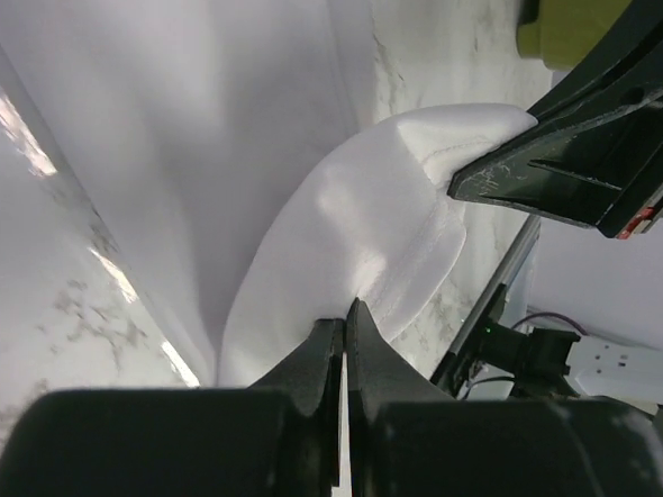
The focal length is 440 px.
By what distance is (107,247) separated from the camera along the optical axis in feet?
0.539

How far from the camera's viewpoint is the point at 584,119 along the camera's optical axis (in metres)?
0.180

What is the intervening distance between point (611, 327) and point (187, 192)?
3.138ft

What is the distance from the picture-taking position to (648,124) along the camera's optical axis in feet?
0.615

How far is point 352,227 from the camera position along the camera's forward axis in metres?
0.152

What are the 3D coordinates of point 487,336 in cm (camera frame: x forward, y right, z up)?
(63.9, 23.0, -13.0)

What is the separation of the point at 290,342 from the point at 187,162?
85 millimetres

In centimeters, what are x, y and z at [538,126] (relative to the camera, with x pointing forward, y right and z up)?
(18.8, 9.0, 5.3)

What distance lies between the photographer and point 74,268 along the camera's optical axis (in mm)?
157

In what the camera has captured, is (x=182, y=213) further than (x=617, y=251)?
No

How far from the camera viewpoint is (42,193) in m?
0.142

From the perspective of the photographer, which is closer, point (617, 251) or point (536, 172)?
point (536, 172)

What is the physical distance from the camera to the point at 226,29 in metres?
0.178

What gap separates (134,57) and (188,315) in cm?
10.8

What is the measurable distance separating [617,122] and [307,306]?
6.46 inches

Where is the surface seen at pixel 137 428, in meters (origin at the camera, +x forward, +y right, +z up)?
(0.033, -0.015, -0.014)

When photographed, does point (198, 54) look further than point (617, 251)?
No

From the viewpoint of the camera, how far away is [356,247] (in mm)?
148

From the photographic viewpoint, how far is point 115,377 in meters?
0.182

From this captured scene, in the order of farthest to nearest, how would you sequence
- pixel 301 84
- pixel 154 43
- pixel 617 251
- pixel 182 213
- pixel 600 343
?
1. pixel 617 251
2. pixel 600 343
3. pixel 301 84
4. pixel 182 213
5. pixel 154 43

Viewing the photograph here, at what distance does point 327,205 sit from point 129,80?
0.080 m

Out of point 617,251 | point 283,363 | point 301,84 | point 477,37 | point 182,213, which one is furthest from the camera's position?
point 617,251

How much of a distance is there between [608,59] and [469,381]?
1.757 feet
